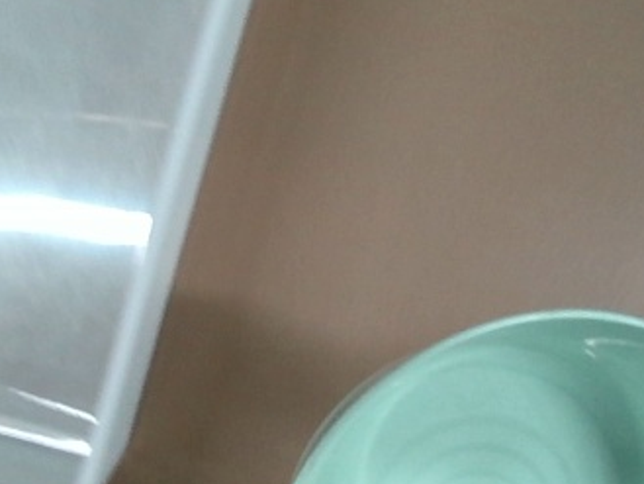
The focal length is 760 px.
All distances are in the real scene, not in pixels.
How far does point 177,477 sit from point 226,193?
4.30 inches

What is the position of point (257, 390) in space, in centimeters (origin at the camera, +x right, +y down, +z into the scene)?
(-2.5, 5.7, 28.5)

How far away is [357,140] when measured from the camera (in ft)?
0.96

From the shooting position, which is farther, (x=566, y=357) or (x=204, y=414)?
(x=204, y=414)

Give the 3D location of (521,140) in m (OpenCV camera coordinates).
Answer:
(0.076, -0.038, 0.296)

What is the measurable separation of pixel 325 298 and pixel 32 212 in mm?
114

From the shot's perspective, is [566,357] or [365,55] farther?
[365,55]

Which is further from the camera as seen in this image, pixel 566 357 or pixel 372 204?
pixel 372 204

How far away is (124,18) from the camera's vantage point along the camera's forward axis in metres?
0.29

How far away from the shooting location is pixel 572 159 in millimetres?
297

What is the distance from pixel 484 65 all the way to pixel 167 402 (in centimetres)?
17.5

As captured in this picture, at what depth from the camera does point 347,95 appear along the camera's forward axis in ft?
0.96

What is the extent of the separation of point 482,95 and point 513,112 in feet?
0.04

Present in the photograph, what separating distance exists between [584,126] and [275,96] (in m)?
0.12

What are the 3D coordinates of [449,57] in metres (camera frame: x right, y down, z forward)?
(0.048, -0.069, 0.297)

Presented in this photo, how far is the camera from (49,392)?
0.28 m

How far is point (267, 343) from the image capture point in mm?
286

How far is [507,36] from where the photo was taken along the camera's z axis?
298 millimetres

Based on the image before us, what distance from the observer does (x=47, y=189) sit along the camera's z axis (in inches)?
11.18

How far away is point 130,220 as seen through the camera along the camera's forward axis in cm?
28.5

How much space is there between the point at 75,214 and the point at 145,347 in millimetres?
58
